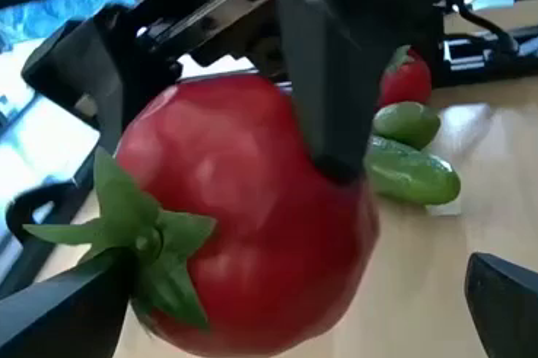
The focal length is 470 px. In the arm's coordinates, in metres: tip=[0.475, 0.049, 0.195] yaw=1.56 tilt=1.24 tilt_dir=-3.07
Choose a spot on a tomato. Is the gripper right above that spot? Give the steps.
Tomato: pixel (242, 213)
Where the gripper would land: (304, 270)
Gap right in the picture ≈ -0.008 m
Gap up in the picture ≈ -0.002 m
Picture right, in the arm's axes = (cos(yaw), sin(yaw)) = (cos(1.56), sin(1.56)) = (0.011, 1.000)
Picture up, in the arm's axes = (-sin(yaw), cos(yaw)) = (-1.000, 0.011)
Move = gap right × picture right + gap up × picture up = -0.008 × (0.011, 1.000) + (-0.002) × (-1.000, 0.011) = (0.002, -0.008) m
New position = tip + move = (0.475, 0.049) + (0.002, -0.008) = (0.477, 0.041) m
Distance to move = √(0.002² + (-0.008)²) = 0.008 m
Lined up (within 0.02 m)? 0.008 < 0.02, so yes
